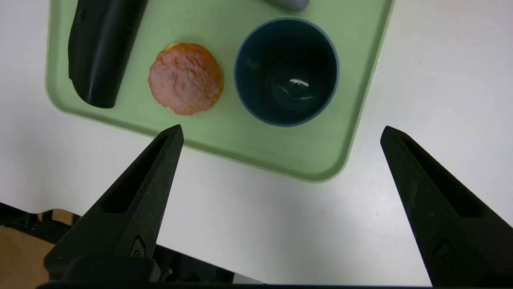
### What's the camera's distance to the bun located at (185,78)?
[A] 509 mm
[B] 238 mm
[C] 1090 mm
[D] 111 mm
[B] 238 mm

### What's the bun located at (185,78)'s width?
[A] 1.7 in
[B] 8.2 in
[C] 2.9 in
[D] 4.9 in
[C] 2.9 in

